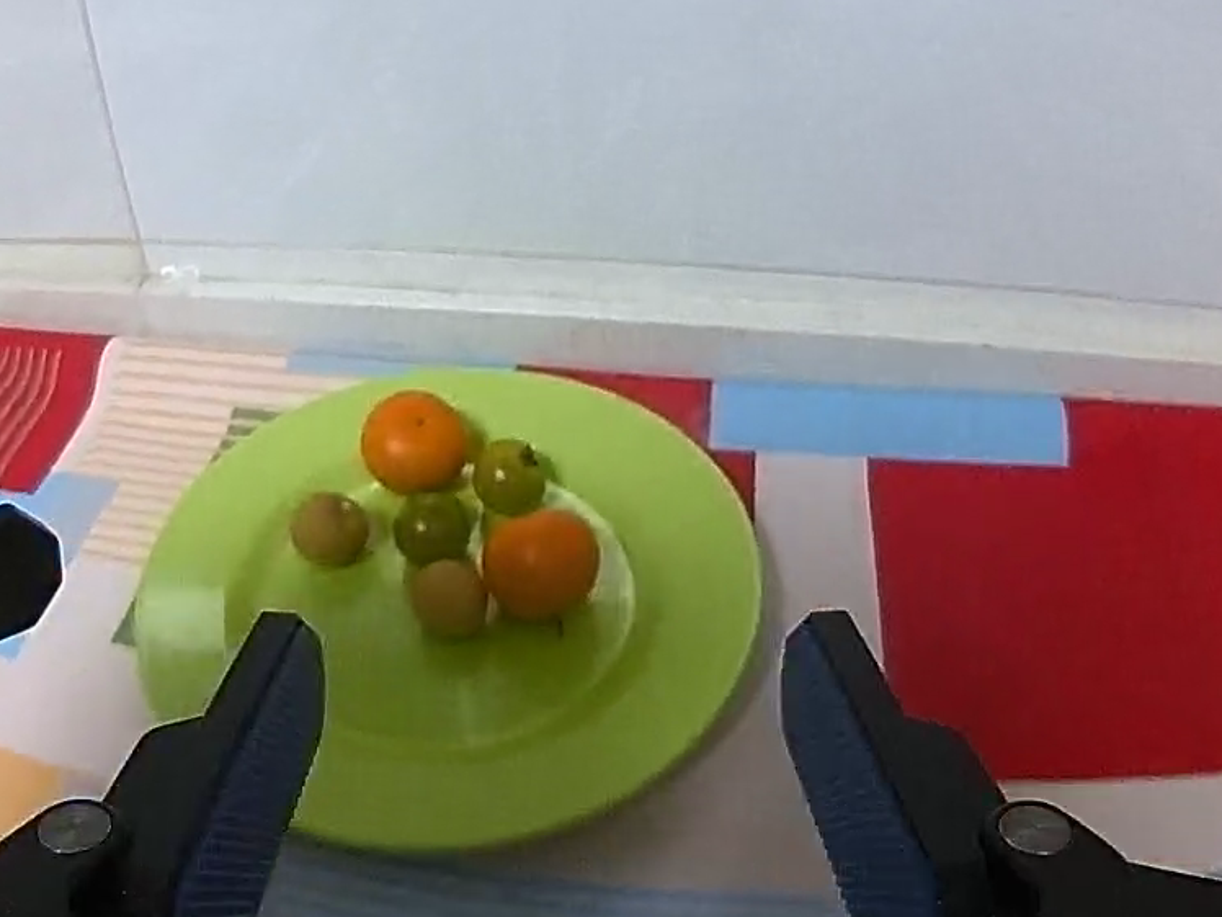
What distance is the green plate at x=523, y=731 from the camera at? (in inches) 11.8
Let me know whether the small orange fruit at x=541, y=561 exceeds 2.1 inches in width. no
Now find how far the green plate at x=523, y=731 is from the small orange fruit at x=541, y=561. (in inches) 2.2
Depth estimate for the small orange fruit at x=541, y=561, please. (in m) 0.319
